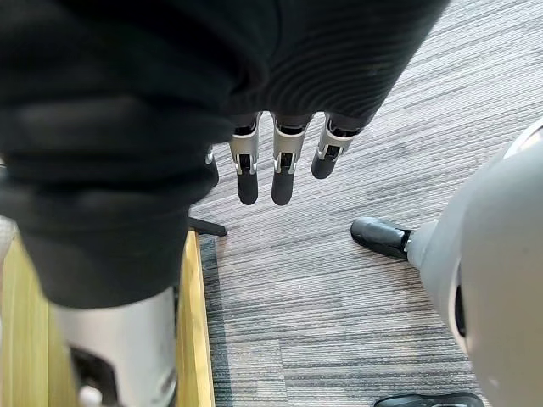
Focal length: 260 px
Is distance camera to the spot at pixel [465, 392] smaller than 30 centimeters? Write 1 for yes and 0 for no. 0
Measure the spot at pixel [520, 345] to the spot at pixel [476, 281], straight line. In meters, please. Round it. Roughly 0.03 meters.
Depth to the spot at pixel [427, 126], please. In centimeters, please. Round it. It's 53 centimeters away.
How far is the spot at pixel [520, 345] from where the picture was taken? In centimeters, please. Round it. 11 centimeters or so.
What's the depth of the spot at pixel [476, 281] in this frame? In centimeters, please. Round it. It's about 13 centimeters away.
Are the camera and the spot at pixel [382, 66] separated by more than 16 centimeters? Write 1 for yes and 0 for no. 0
